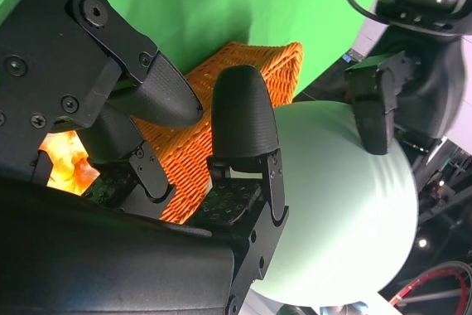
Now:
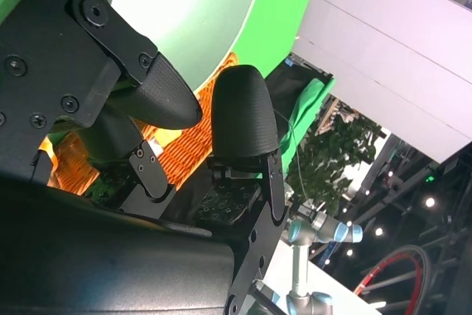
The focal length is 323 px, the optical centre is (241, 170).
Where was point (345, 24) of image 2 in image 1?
hidden
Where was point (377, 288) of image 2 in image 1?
[415, 301]
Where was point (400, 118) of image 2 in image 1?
[460, 124]
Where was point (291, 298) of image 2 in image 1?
hidden
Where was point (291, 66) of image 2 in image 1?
[348, 62]
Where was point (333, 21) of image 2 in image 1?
hidden
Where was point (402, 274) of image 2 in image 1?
[444, 291]
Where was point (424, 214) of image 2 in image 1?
out of view
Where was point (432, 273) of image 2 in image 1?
out of view
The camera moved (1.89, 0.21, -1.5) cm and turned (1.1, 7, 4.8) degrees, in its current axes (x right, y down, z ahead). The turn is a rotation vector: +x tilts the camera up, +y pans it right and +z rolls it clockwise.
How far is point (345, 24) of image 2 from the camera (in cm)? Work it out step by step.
Match in image 1: hidden, so can't triangulate
Depth: about 225.6 cm
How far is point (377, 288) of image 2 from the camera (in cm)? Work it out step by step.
Match in image 1: (415, 301)
Lens distortion: small
Corrected for the turn = (415, 301) rotated by (-1.1, -7, -4.8) degrees = (378, 288)
Disparity in x = 378 - 377 = 1 px, too small to triangulate
Depth: about 492.9 cm
